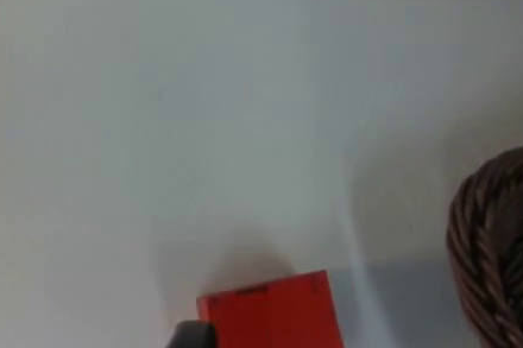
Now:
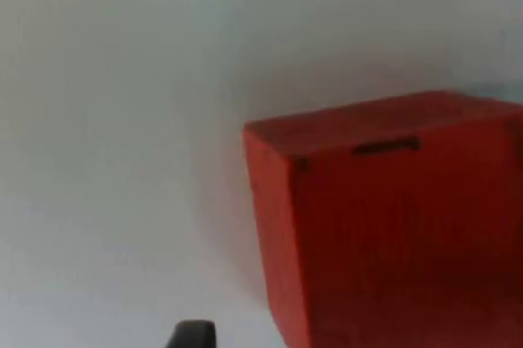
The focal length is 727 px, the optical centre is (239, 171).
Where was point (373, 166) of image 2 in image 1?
[248, 300]
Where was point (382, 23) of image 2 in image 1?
[266, 241]
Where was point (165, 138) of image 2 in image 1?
[154, 308]
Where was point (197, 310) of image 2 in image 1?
out of view
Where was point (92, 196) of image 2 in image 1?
[115, 343]
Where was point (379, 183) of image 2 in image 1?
[251, 308]
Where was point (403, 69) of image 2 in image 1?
[280, 265]
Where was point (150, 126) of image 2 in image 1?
[146, 302]
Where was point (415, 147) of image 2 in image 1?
[267, 290]
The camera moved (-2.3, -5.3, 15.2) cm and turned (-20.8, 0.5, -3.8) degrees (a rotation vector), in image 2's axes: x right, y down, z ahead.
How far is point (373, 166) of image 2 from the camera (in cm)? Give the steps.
Same point in image 1: (248, 300)
Lens distortion: small
Without the rotation = (248, 300) rotated by (20.8, -0.5, 3.8) degrees = (242, 33)
Shift in y = 33 − 166 = -133 px
Pixels from centre = 33 − 171 = -138 px
Depth = (focal length × move down − pixels from centre × move ahead) ÷ shift = (727 × (-5.3) − (-138) × 15.2) ÷ (-133) = (-3853.1 − (-2097.6)) ÷ (-133) = -1755.5 ÷ (-133) = 13.2 cm
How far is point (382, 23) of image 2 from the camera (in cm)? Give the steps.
Same point in image 1: (266, 241)
Lens distortion: small
Without the rotation = (266, 241) rotated by (20.8, -0.5, 3.8) degrees = (265, -26)
Shift in x = 265 − 382 = -117 px
Pixels from centre = 265 − 239 = 26 px
Depth = (focal length × move right − pixels from centre × move ahead) ÷ shift = (727 × (-2.3) − 26 × 15.2) ÷ (-117) = (-1672.1 − 395.2) ÷ (-117) = -2067.3 ÷ (-117) = 17.7 cm
